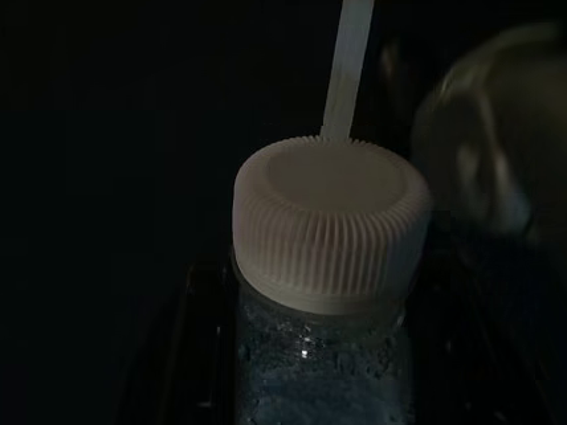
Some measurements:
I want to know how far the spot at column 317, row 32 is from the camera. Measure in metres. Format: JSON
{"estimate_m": 0.569}
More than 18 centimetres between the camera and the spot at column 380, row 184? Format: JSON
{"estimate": false}
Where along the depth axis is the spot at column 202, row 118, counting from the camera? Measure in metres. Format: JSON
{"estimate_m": 0.600}
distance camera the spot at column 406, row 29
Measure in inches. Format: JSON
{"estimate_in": 21.8}
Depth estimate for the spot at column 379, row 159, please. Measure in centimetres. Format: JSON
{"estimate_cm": 8.2}
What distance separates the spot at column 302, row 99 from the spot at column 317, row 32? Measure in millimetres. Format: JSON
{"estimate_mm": 73}
